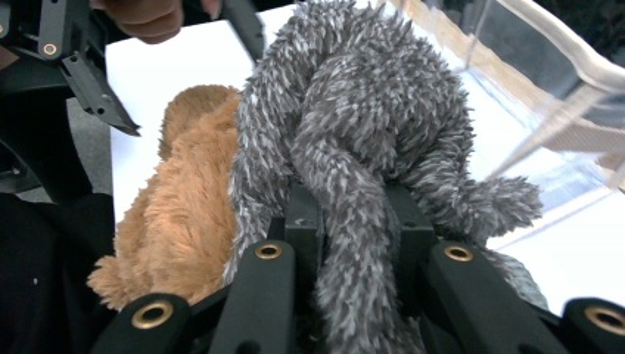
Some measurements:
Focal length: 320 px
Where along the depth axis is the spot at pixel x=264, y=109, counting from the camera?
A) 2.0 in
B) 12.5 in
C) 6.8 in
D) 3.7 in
D)
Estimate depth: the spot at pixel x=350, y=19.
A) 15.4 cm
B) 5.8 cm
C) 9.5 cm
C)
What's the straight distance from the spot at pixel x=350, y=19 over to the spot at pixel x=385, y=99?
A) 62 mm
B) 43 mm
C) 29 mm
C)
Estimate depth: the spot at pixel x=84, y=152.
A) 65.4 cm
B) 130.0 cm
B)
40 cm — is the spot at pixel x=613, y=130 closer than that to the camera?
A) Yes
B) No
A)
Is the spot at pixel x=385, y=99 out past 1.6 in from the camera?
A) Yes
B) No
A)
